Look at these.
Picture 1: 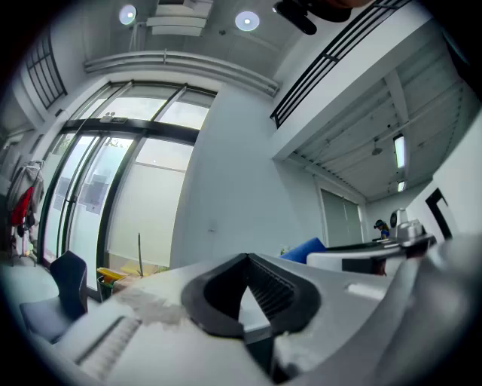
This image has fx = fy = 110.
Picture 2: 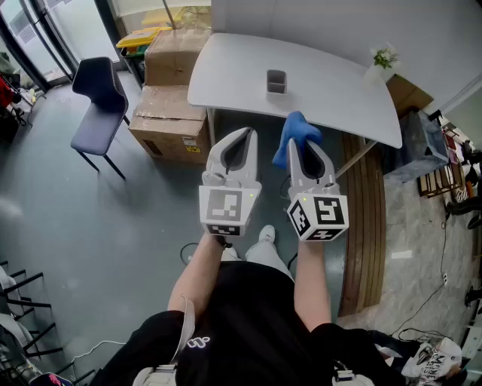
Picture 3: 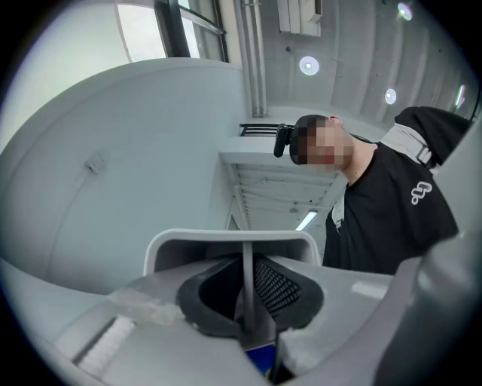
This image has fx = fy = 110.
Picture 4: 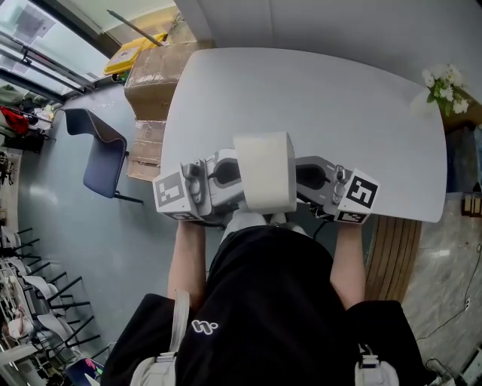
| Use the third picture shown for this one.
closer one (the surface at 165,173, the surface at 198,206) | surface at 165,173 |
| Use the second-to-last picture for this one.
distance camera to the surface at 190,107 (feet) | 2.6 |
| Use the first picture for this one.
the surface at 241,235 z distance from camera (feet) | 3.8 |
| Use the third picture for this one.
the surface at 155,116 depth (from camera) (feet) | 1.8 |
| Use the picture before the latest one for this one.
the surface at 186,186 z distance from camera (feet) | 3.1 |
